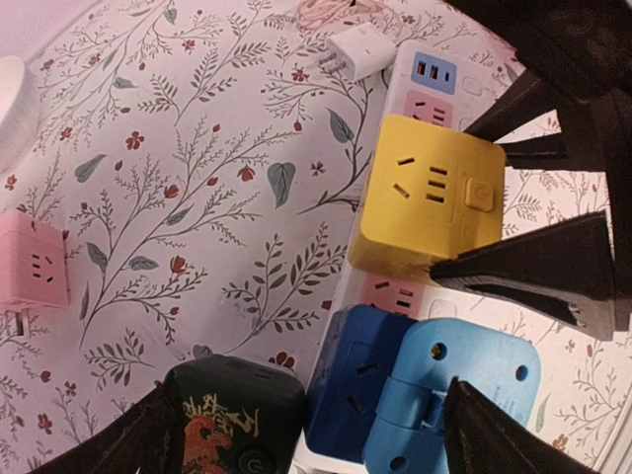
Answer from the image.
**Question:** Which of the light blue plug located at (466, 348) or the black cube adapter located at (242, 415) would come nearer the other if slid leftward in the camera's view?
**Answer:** The light blue plug.

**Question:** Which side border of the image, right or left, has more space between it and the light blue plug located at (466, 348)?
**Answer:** Left.

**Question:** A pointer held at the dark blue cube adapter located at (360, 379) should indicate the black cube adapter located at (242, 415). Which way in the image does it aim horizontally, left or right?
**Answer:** Left.

